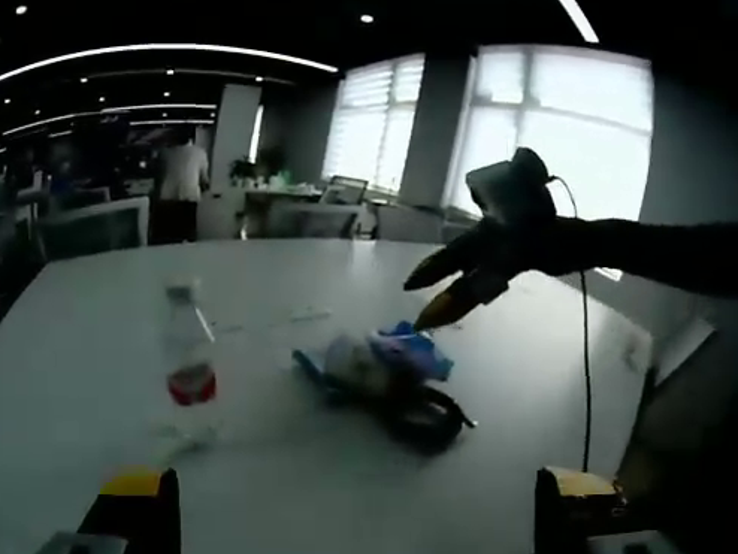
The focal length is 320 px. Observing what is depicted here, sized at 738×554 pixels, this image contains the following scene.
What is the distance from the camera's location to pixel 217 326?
0.476 meters

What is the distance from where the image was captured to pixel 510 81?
223.7 cm

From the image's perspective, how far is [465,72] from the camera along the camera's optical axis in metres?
2.555

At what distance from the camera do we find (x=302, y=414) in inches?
13.05

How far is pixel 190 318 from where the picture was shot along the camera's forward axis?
236 millimetres

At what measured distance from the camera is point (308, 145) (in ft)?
16.081

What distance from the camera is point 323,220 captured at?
50.13 inches

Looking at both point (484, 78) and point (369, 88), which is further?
point (369, 88)

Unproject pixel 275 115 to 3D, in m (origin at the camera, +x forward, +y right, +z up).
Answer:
(5.168, -1.698, 3.033)

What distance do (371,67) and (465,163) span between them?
232.8 centimetres

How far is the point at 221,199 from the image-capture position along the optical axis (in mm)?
2684

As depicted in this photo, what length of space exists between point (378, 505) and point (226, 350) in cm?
30.6

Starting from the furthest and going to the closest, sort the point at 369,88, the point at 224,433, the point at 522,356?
the point at 369,88 → the point at 522,356 → the point at 224,433

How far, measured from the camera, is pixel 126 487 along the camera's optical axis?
2.40 inches

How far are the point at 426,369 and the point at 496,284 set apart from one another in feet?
0.481

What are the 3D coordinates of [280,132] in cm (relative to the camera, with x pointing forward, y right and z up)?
(528.1, -161.4, 271.5)

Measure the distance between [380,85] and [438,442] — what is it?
4.383 m

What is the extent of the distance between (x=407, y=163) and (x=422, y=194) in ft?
1.473

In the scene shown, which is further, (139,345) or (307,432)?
(139,345)

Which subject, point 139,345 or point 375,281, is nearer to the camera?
point 139,345

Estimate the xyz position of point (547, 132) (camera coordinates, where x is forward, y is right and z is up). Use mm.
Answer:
(2054, 1392, 1211)

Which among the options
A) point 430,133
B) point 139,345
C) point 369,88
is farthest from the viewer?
point 369,88

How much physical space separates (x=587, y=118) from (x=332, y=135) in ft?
11.947
